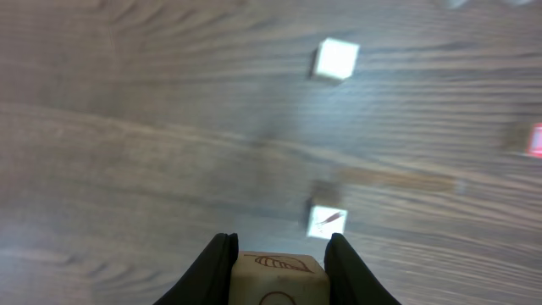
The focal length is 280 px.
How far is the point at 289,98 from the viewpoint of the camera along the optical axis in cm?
27.8

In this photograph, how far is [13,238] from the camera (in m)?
0.311

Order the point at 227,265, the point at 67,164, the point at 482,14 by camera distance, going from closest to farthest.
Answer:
the point at 227,265 → the point at 482,14 → the point at 67,164

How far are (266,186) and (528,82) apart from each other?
0.900ft

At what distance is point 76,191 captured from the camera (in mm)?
301

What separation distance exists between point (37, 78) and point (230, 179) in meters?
0.235

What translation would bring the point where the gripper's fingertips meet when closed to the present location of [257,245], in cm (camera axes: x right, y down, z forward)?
(-1.4, 6.5, 19.9)

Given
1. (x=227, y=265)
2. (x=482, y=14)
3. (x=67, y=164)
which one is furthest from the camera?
(x=67, y=164)

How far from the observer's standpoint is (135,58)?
0.284m

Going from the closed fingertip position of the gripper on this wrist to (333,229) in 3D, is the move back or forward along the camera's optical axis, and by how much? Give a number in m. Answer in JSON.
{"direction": "forward", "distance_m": 0.161}

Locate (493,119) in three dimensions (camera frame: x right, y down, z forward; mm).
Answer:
(217, -34, 267)

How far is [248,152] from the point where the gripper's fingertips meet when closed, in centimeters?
19.4

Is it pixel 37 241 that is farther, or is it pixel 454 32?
pixel 37 241

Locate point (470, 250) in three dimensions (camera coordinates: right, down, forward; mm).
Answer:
(204, 100, 280)

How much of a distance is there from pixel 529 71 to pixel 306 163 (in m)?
0.230

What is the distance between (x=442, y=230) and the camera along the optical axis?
280 millimetres

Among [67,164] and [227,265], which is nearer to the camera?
[227,265]

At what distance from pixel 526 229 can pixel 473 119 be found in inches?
4.90

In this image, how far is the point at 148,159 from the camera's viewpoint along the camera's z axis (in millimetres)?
293

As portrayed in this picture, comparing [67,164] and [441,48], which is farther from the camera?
[67,164]

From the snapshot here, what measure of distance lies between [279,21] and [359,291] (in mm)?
266

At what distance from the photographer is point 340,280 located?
0.068 metres

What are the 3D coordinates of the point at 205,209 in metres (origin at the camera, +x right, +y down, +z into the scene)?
(-0.071, 0.060, 0.294)

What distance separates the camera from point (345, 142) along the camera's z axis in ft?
0.912

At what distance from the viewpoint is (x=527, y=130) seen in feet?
0.873

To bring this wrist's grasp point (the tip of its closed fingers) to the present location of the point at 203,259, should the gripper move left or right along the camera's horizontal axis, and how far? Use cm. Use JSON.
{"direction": "left", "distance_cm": 1.8}

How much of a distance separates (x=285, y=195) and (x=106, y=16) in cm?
26.3
